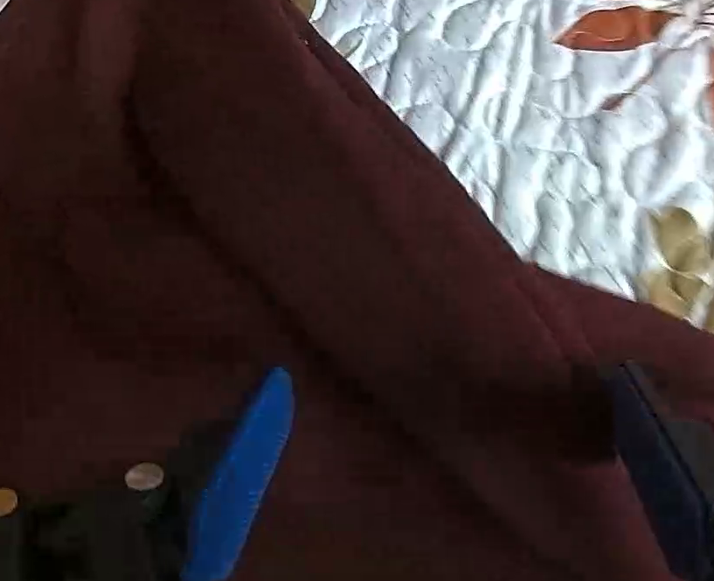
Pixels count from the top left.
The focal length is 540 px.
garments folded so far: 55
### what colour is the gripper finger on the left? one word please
blue

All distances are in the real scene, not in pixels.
### Q: distance between the spot at pixel (x=334, y=187) and the spot at pixel (x=217, y=494)?
About 94 mm

### Camera-wise, the spot at pixel (x=475, y=61) or the dark maroon woven-fabric pants at (x=288, y=224), which is closer?
The dark maroon woven-fabric pants at (x=288, y=224)

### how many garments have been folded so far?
55 garments have been folded so far.

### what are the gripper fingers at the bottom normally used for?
grabbing and holding things

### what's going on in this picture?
a gripper is hovering over a piece of dark cloth lying on a pale quilted cover with a leaf pattern.

### What distance separates the spot at pixel (x=482, y=557) from the camera?
About 136 mm

### How far away from the viewer does the spot at pixel (x=334, y=187) sit?
About 150 mm

